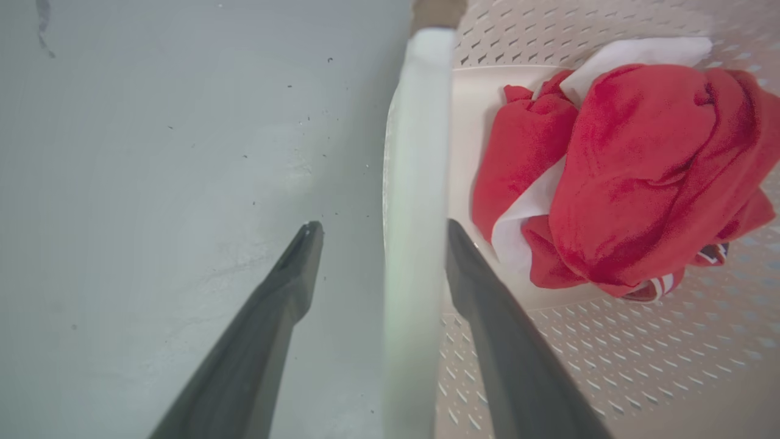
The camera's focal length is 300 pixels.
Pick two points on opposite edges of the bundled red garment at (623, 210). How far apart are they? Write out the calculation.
True size ≈ 15.2 cm
Edge pixels: (617, 296), (635, 65)
Apparent size = √((635 − 617)² + (296 − 65)²) = 232 px
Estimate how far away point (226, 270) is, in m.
0.24
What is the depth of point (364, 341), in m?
0.26
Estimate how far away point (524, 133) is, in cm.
20.6
